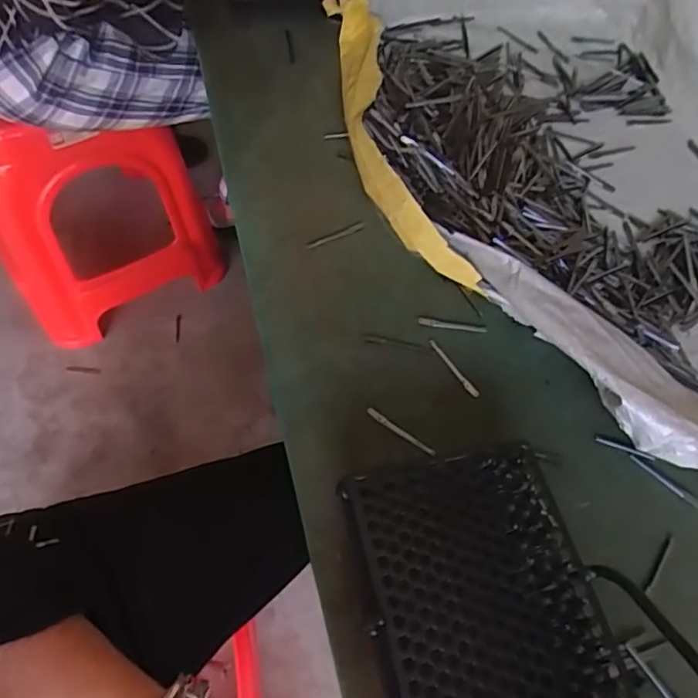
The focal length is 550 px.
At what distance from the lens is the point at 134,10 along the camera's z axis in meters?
0.631

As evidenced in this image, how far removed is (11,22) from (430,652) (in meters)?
0.834

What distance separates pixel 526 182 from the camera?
0.613 meters

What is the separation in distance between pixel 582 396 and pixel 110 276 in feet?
2.933

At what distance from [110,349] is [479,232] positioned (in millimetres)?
881

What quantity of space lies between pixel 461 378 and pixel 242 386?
2.187 feet

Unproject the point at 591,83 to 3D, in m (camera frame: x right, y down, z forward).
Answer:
(0.319, -0.348, 0.728)

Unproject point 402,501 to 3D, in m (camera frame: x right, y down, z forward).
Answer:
(0.038, 0.108, 0.391)

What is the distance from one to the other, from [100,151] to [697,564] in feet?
3.081

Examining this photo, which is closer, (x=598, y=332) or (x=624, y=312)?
(x=598, y=332)

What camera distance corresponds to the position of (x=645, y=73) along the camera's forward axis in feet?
2.410

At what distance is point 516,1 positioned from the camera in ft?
2.452

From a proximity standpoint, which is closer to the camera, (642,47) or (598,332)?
(598,332)

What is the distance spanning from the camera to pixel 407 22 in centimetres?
74.4

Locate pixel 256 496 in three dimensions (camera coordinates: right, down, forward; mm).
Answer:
(-90, 143, 538)

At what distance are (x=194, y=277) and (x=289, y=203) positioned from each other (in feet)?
2.106

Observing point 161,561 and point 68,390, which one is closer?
point 161,561

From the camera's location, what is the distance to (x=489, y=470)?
1.280ft

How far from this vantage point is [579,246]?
1.887ft

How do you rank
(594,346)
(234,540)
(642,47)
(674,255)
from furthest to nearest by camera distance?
(642,47) → (674,255) → (234,540) → (594,346)

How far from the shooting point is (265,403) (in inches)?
42.84

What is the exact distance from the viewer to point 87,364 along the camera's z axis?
1.137m

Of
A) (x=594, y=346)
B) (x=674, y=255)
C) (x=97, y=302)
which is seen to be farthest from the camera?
(x=97, y=302)
